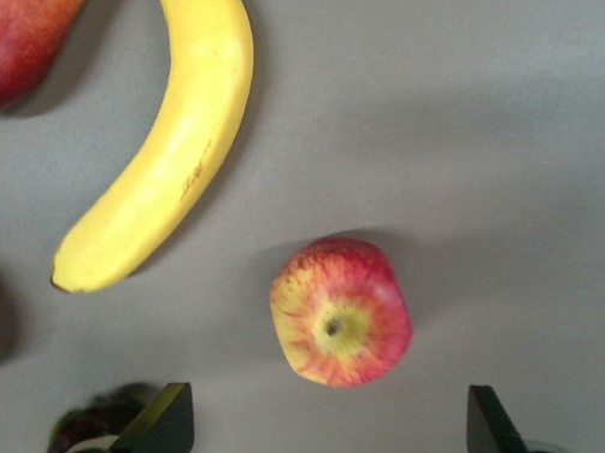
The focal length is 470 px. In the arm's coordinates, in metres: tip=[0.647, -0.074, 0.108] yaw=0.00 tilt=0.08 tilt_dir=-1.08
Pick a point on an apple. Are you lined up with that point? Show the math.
Apple: at (340, 313)
Where the gripper would land: (332, 350)
Error right in the picture ≈ 0.004 m
Error up in the picture ≈ 0.017 m
Picture right, in the arm's axes = (cos(yaw), sin(yaw)) = (cos(0.00), sin(0.00)) = (1.000, 0.000)
Picture up, in the arm's axes = (-sin(yaw), cos(yaw)) = (0.000, 1.000)
Move = error right × picture right + error up × picture up = 0.004 × (1.000, 0.000) + 0.017 × (0.000, 1.000) = (0.004, 0.017) m
New position = tip + move = (0.647, -0.074) + (0.004, 0.017) = (0.651, -0.057) m
Distance to move = √(0.004² + 0.017²) = 0.017 m
Lined up (within 0.02 m)? 0.017 < 0.02, so yes
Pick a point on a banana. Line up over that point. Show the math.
Banana: at (169, 143)
Where the gripper would land: (332, 350)
Error right in the picture ≈ -0.074 m
Error up in the picture ≈ 0.096 m
Picture right, in the arm's axes = (cos(yaw), sin(yaw)) = (cos(0.00), sin(0.00)) = (1.000, 0.000)
Picture up, in the arm's axes = (-sin(yaw), cos(yaw)) = (0.000, 1.000)
Move = error right × picture right + error up × picture up = -0.074 × (1.000, 0.000) + 0.096 × (0.000, 1.000) = (-0.074, 0.096) m
New position = tip + move = (0.647, -0.074) + (-0.074, 0.096) = (0.573, 0.022) m
Distance to move = √((-0.074)² + 0.096²) = 0.121 m
Lined up already (within 0.02 m)? 0.121 ≥ 0.02, so no
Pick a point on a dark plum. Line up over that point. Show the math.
Dark plum: at (80, 424)
Where the gripper would land: (332, 350)
Error right in the picture ≈ -0.137 m
Error up in the picture ≈ -0.049 m
Picture right, in the arm's axes = (cos(yaw), sin(yaw)) = (cos(0.00), sin(0.00)) = (1.000, 0.000)
Picture up, in the arm's axes = (-sin(yaw), cos(yaw)) = (0.000, 1.000)
Move = error right × picture right + error up × picture up = -0.137 × (1.000, 0.000) + (-0.049) × (0.000, 1.000) = (-0.137, -0.049) m
New position = tip + move = (0.647, -0.074) + (-0.137, -0.049) = (0.510, -0.123) m
Distance to move = √((-0.137)² + (-0.049)²) = 0.145 m
Lined up already (within 0.02 m)? 0.145 ≥ 0.02, so no
